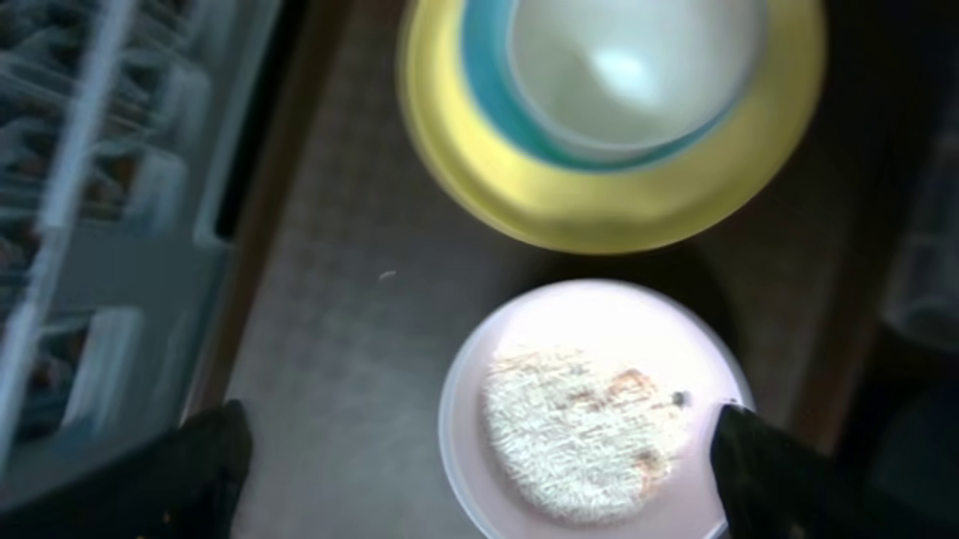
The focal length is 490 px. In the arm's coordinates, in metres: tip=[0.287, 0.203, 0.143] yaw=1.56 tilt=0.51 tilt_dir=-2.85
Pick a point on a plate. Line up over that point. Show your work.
Plate: pixel (567, 210)
Going straight down, the gripper lands at: (523, 358)
Error right in the image ~ 0.020 m
Error up in the image ~ 0.071 m
Image right, in the arm's axes = (cos(yaw), sin(yaw)) = (cos(1.56), sin(1.56)) = (0.011, 1.000)
Image up, in the arm's axes = (-sin(yaw), cos(yaw)) = (-1.000, 0.011)
Move = error right * image right + error up * image up = 0.020 * (0.011, 1.000) + 0.071 * (-1.000, 0.011) = (-0.071, 0.021) m
Target = tip + move = (0.287, 0.203) + (-0.071, 0.021) = (0.216, 0.224) m
Length of the move = sqrt((-0.071)**2 + 0.021**2) = 0.074 m
Already lined up (within 0.02 m)? 0.074 >= 0.02, so no
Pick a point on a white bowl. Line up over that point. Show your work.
White bowl: pixel (631, 68)
Going straight down, the gripper lands at: (523, 358)
Error right in the image ~ 0.039 m
Error up in the image ~ 0.102 m
Image right, in the arm's axes = (cos(yaw), sin(yaw)) = (cos(1.56), sin(1.56)) = (0.011, 1.000)
Image up, in the arm's axes = (-sin(yaw), cos(yaw)) = (-1.000, 0.011)
Move = error right * image right + error up * image up = 0.039 * (0.011, 1.000) + 0.102 * (-1.000, 0.011) = (-0.102, 0.040) m
Target = tip + move = (0.287, 0.203) + (-0.102, 0.040) = (0.185, 0.243) m
Length of the move = sqrt((-0.102)**2 + 0.040**2) = 0.110 m
Already lined up (within 0.02 m)? 0.110 >= 0.02, so no
